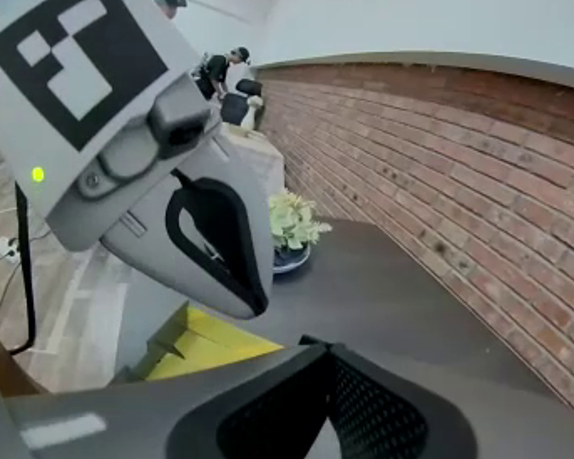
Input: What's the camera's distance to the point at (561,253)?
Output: 39.4 centimetres
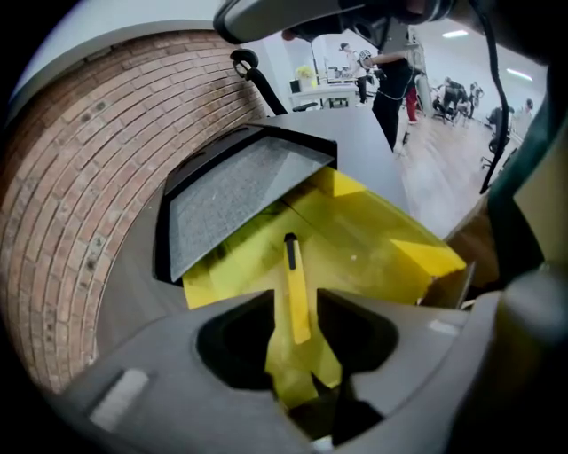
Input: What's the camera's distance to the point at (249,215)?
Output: 11.1 centimetres
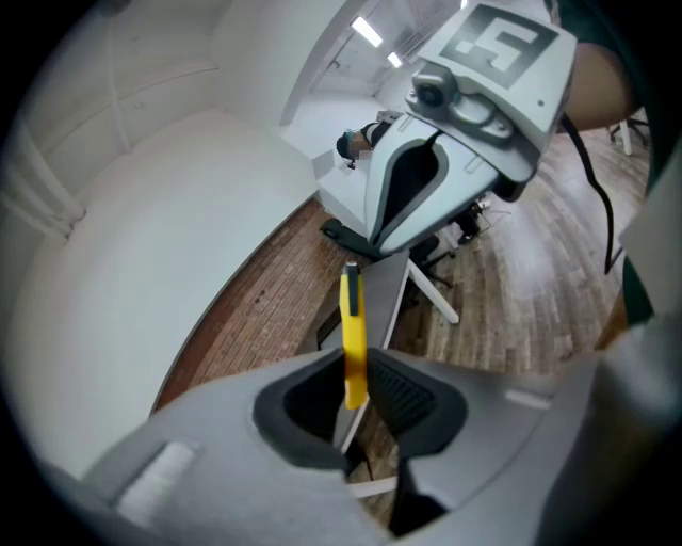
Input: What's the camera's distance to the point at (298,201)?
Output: 129.0 centimetres
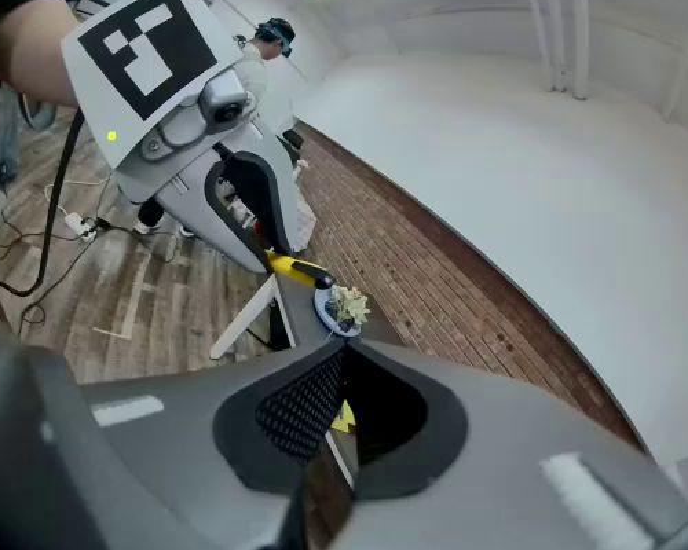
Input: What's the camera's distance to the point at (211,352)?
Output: 108.6 centimetres
